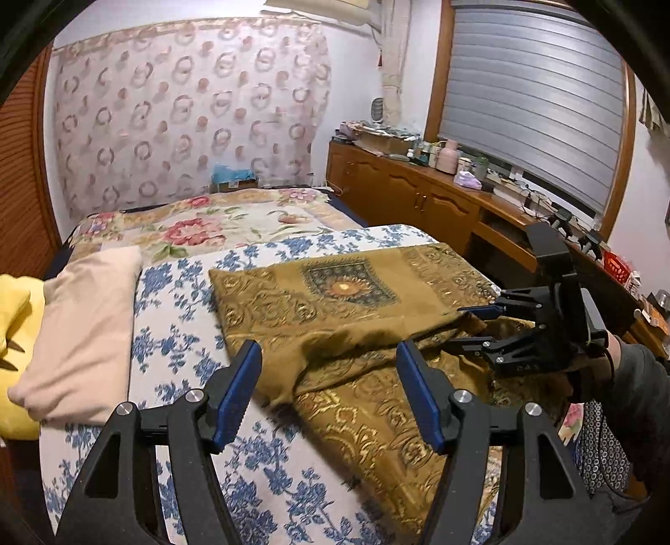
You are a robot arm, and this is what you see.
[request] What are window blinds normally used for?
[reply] Blocking light and giving privacy.
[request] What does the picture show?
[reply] A bedroom where a partly folded, gold-patterned cloth lies on a bed, with black gripper jaws in the foreground and a person's hand at another black gripper device on the right.
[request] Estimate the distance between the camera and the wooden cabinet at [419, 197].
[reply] Around 145 cm.
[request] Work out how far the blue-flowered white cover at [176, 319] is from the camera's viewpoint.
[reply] Around 25 cm.
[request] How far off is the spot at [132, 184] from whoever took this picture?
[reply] Around 140 cm.
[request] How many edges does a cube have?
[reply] Twelve.
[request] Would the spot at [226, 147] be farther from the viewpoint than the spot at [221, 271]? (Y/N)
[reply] Y.
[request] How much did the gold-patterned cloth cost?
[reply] Can't tell from the photo.
